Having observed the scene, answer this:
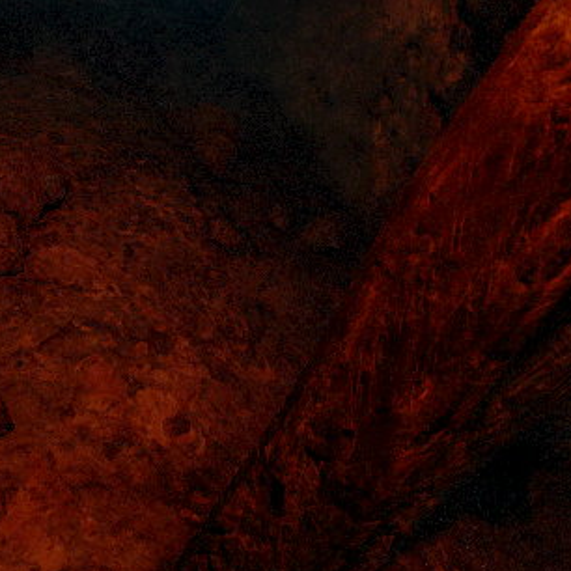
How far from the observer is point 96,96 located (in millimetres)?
2981

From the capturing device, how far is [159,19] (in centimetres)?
434

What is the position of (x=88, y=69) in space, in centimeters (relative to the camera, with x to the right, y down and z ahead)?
(-120, -131, 338)

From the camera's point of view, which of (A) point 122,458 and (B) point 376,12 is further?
(B) point 376,12

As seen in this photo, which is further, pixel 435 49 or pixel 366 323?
pixel 435 49

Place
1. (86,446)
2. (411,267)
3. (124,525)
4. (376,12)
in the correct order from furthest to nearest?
(376,12) > (86,446) > (124,525) > (411,267)

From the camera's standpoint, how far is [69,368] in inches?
69.8

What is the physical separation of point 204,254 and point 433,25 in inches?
64.8

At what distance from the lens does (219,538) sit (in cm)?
135

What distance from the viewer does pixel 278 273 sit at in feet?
8.86

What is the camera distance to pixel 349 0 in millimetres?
3521

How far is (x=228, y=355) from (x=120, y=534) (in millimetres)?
776

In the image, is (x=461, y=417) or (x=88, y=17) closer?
(x=461, y=417)

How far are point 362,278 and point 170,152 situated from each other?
2.05m

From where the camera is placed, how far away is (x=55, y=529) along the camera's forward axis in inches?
58.3

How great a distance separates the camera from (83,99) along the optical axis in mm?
2892

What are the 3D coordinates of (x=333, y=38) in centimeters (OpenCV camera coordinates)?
(29, -155, 361)

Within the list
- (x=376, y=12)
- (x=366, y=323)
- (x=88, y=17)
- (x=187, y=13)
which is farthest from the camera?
(x=187, y=13)

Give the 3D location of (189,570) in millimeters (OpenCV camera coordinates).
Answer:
(-229, 638, 1446)

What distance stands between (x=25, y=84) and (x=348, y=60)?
186cm

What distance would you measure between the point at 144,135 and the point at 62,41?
51.6 inches

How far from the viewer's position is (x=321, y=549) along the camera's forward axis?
1172mm

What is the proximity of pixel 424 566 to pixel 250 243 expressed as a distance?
1.42 m
